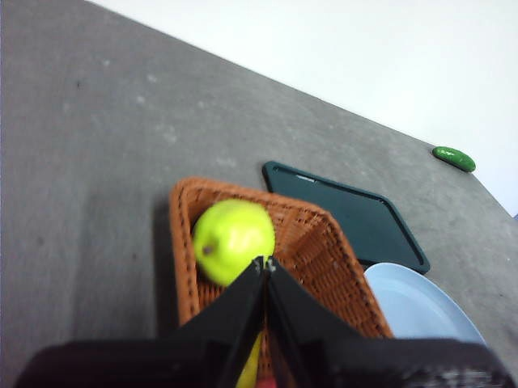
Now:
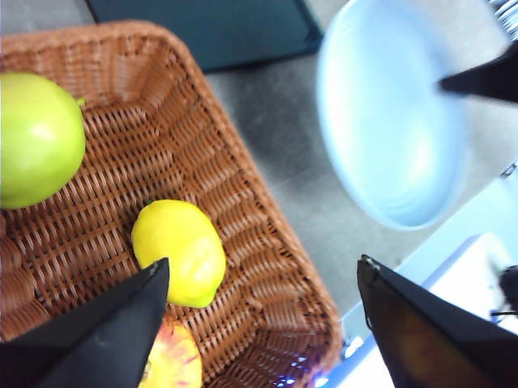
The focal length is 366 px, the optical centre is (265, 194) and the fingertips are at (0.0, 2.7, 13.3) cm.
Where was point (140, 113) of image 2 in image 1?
[292, 264]
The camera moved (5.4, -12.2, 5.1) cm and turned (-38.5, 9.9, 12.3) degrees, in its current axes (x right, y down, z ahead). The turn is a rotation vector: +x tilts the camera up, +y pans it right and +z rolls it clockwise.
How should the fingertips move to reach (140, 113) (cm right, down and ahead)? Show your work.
Same point in image 1: (292, 264)
Lens distortion: small
With the camera's turn undone = (292, 264) rotated by (38.5, -9.9, -12.3) degrees = (212, 2)
Disparity in y = 2 - 113 = -111 px
Pixels from centre = 2 - 194 = -192 px
Depth = (focal length × move down - pixels from centre × move ahead) / disparity = (366 × (-12.2) - (-192) × 5.1) / (-111) = (-4465.2 - (-979.2)) / (-111) = -3486 / (-111) = 31.4 cm
Right of the camera = (x - centre x) × depth / focal length = (140 - 265) × 31.4 / 366 = -10.7 cm
Down from the camera = (y - centre y) × depth / focal length = (113 - 194) × 31.4 / 366 = -6.9 cm
From the fingertips = (right, down, depth) - fingertips = (-10.7, -6.9, 31.4) - (0.0, 2.7, 13.3) = (-10.7, -9.6, 18.1) cm
Would closing now pinch that exact spot? no
